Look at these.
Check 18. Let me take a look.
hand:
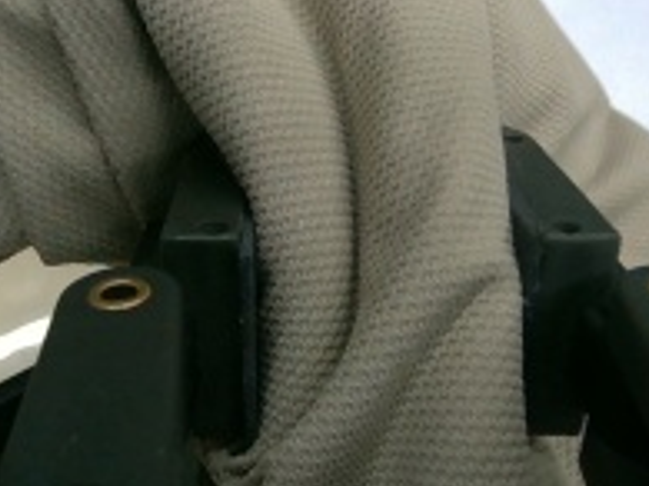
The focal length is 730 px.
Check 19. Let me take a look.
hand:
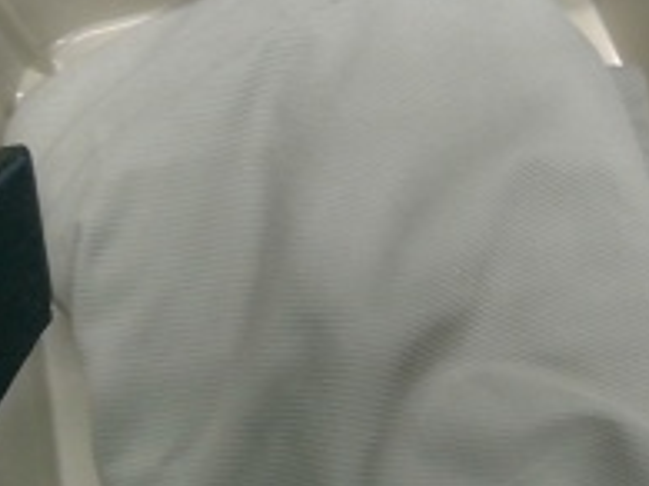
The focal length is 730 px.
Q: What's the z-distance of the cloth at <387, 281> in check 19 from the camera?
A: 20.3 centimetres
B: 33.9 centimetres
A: A
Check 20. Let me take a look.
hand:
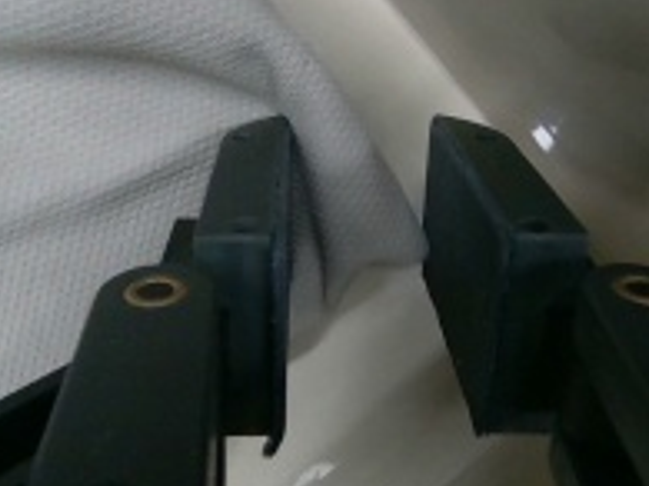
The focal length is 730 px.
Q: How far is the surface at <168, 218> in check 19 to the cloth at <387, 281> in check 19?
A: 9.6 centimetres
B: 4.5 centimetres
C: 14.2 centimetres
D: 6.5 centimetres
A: D
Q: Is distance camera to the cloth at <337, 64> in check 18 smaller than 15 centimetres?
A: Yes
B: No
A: A
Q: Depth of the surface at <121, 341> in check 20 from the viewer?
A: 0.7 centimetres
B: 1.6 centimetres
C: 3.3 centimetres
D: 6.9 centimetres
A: D
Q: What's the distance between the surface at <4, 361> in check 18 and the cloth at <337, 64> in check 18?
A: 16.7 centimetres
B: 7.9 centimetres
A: A
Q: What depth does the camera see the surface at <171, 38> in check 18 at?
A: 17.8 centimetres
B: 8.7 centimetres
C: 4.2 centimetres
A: B
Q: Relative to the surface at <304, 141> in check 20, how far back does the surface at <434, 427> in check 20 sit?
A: 3.1 centimetres
